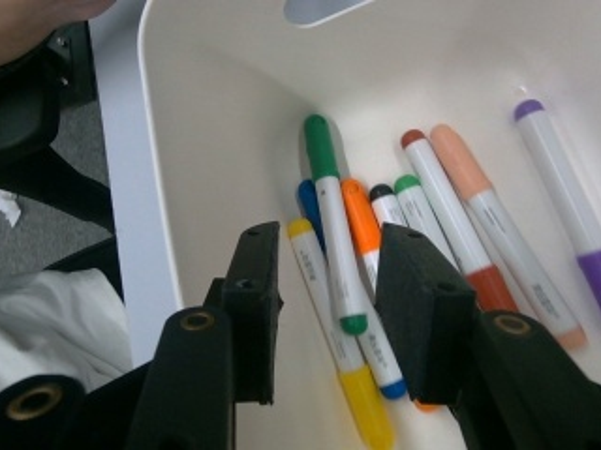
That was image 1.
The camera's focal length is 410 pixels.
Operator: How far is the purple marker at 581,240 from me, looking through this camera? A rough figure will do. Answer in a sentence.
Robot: The depth is 0.21 metres.
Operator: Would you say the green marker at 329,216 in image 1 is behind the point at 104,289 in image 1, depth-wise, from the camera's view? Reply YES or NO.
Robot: NO
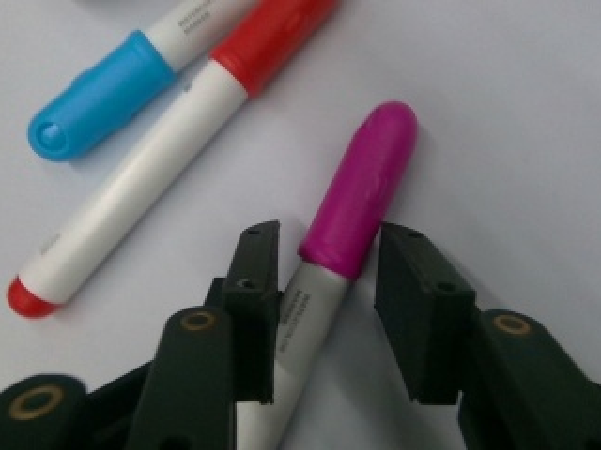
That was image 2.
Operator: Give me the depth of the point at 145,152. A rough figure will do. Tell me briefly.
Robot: Approximately 0.11 metres.
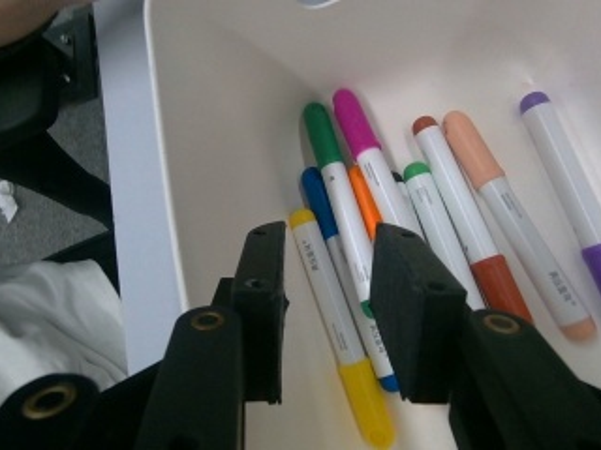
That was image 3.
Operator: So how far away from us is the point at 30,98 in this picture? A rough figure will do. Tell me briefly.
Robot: About 0.30 metres from the camera.
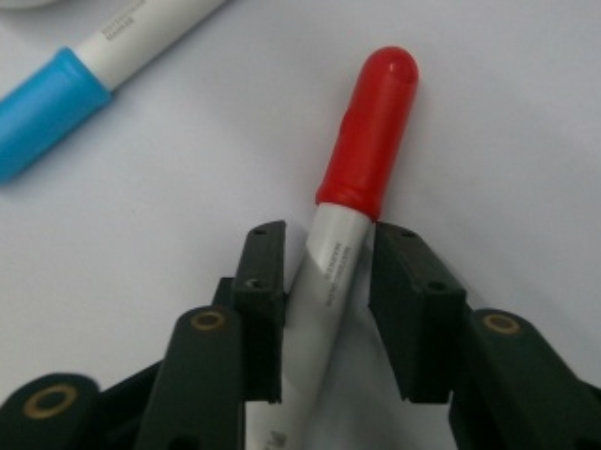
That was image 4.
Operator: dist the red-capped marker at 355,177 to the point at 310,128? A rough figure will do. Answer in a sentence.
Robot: My estimate is 0.02 metres.
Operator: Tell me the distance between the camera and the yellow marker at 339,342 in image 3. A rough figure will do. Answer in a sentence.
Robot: The depth is 0.22 metres.
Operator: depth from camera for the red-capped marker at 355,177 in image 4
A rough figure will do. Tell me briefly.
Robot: Around 0.11 metres.
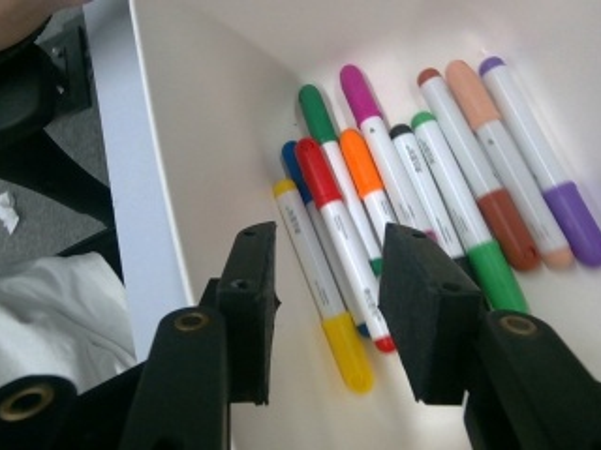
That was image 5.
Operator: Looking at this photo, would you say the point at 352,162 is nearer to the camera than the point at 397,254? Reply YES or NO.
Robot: NO
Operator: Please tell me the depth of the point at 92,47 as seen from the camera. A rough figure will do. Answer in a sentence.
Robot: I'd say 0.35 metres.
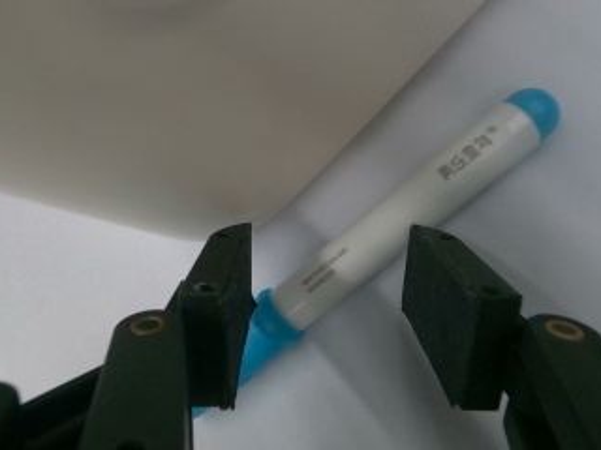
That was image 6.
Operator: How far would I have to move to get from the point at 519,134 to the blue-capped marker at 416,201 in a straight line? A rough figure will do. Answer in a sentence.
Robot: My estimate is 0.03 metres.
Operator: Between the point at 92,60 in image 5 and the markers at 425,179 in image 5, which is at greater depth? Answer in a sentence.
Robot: The point at 92,60 in image 5, it's more distant.
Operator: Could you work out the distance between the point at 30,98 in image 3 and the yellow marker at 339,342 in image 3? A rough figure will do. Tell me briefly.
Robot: Somewhere around 0.29 metres.
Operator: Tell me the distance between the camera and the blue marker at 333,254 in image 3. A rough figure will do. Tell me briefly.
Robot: Depth: 0.23 metres.
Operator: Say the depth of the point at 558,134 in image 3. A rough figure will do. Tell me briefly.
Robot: 0.22 metres from the camera.
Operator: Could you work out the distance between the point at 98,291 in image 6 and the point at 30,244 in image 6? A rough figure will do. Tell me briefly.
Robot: Around 0.04 metres.
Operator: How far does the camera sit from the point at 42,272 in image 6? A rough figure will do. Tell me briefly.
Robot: Estimated at 0.16 metres.
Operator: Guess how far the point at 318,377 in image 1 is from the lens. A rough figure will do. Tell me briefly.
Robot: Around 0.21 metres.
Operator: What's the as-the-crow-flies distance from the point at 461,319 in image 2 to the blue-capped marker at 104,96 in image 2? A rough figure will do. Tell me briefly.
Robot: Straight line: 0.11 metres.
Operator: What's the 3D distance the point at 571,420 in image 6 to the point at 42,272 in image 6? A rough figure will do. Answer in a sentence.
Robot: That's roughly 0.17 metres.
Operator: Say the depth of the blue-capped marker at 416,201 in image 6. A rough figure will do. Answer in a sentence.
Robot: Its depth is about 0.11 metres.
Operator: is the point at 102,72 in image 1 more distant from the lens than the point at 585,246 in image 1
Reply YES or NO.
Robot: YES
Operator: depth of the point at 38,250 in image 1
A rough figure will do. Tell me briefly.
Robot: 1.14 metres.
